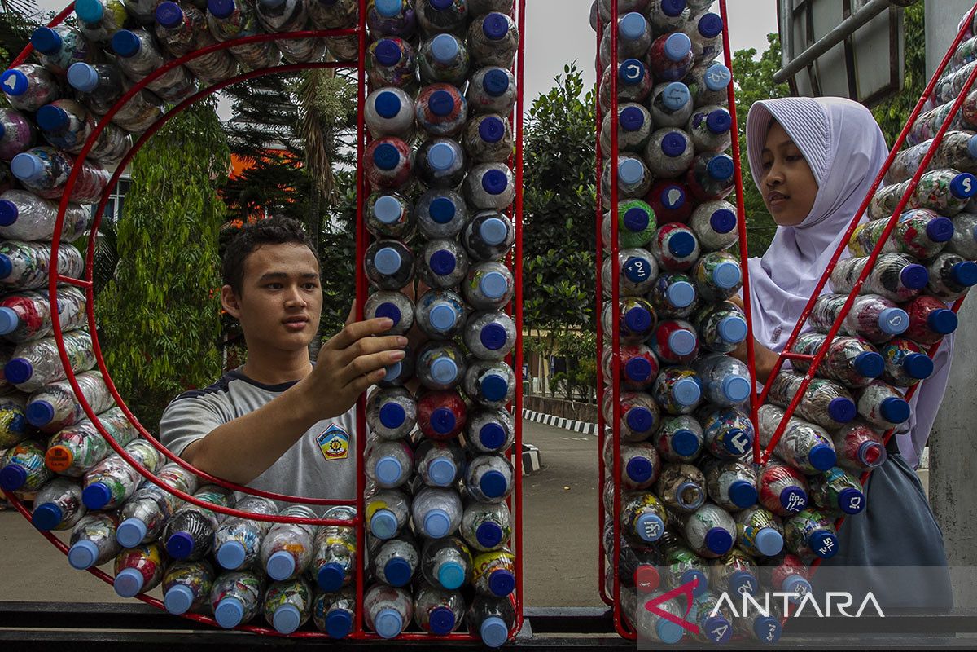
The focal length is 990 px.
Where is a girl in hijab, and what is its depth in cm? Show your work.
Location: (785, 278)
Edge pixels: (788, 98), (905, 606)
Size in pixels = √((905 − 788)² + (606 − 98)²) = 521 px
True size ≈ 89.9 cm
Distance = focal length × true size / size in pixels = 990 × 89.9 / 521 = 170.8 cm
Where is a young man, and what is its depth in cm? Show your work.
Location: (280, 376)
Edge pixels: (273, 490), (292, 220)
Size in pixels = √((292 − 273)² + (490 − 220)²) = 271 px
True size ≈ 48.7 cm
Distance = focal length × true size / size in pixels = 990 × 48.7 / 271 = 177.9 cm
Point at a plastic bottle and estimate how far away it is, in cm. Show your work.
Location: (153, 505)
Edge pixels: (119, 544), (186, 469)
Size in pixels = √((186 − 119)² + (544 − 469)²) = 101 px
True size ≈ 13.6 cm
Distance = focal length × true size / size in pixels = 990 × 13.6 / 101 = 133.3 cm
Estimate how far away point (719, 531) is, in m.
1.33
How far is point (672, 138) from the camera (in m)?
1.35
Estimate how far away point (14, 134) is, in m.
1.38
